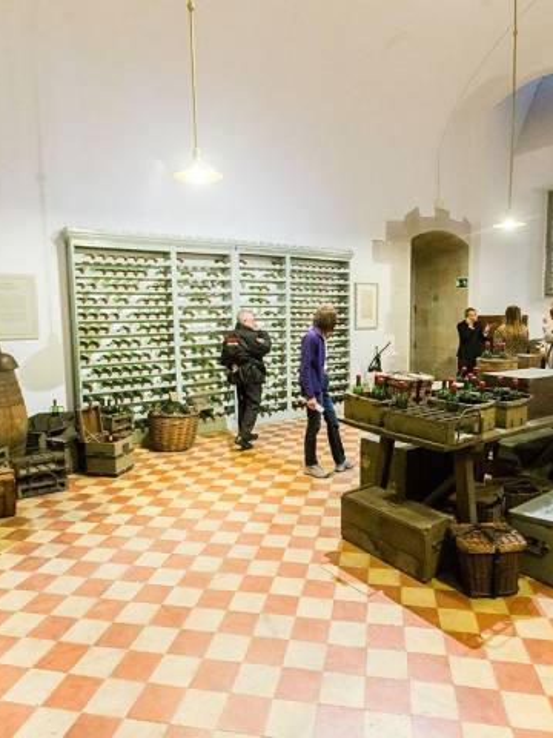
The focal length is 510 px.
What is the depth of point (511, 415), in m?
3.47
